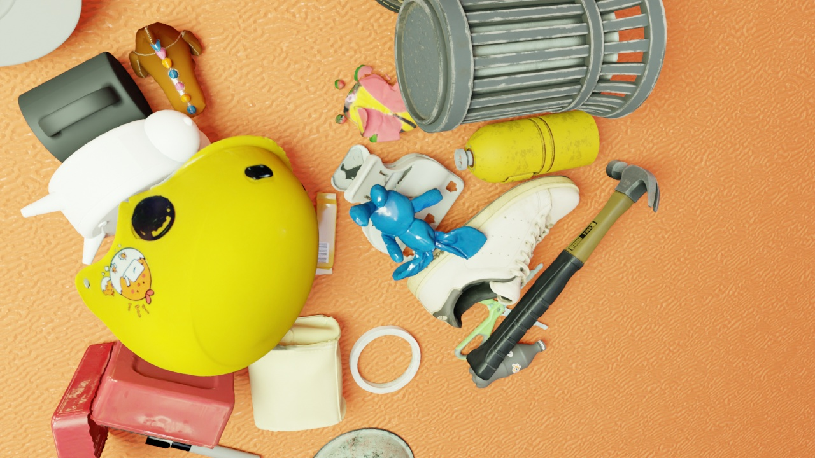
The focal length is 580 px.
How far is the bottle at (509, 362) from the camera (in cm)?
79.8
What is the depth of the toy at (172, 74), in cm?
55.7
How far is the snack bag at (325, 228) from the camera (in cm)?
68.4
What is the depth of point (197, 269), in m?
0.49
